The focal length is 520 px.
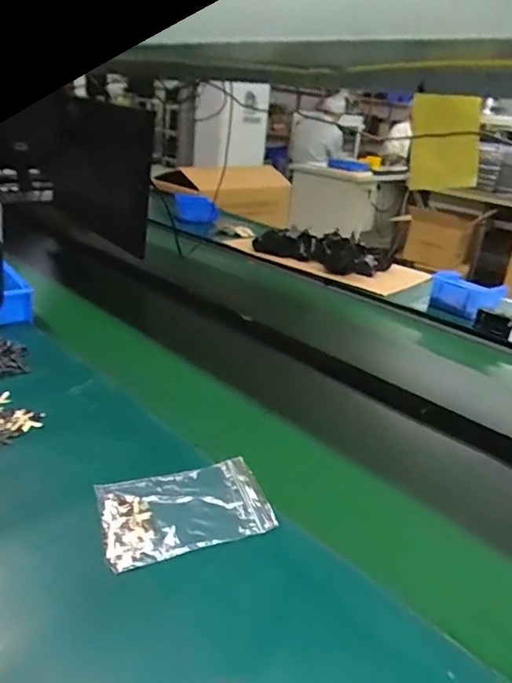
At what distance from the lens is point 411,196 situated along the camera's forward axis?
229.2cm

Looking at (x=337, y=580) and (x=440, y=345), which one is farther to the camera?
(x=440, y=345)

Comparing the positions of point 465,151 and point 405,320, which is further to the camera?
point 405,320

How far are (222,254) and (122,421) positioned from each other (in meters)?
0.544

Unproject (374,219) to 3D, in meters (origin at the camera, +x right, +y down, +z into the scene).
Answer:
(0.530, -0.544, 2.320)

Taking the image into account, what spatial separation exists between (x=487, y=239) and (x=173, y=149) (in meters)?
1.585

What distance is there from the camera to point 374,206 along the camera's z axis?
88.59 inches

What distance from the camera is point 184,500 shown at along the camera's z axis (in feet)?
1.632

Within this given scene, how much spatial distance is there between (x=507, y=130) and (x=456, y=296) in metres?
1.472

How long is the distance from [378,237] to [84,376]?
1.973m

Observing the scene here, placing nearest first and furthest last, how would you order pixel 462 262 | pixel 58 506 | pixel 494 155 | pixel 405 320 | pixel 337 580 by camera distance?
pixel 337 580, pixel 58 506, pixel 405 320, pixel 494 155, pixel 462 262

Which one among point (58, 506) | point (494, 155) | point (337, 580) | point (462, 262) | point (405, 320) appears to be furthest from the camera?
point (462, 262)

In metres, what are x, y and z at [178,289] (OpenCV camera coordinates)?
(-0.149, -0.101, 1.003)

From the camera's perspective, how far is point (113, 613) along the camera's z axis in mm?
398

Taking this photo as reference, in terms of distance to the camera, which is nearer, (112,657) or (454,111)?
(112,657)

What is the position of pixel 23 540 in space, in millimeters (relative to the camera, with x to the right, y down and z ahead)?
(-199, 170, 445)

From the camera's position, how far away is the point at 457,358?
1.075m

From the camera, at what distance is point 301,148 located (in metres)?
2.335

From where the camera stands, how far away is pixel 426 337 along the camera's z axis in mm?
1074

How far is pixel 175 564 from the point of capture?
0.435 metres

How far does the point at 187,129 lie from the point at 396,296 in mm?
981

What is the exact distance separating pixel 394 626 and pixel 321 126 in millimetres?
2261

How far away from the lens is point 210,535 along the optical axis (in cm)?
45.8
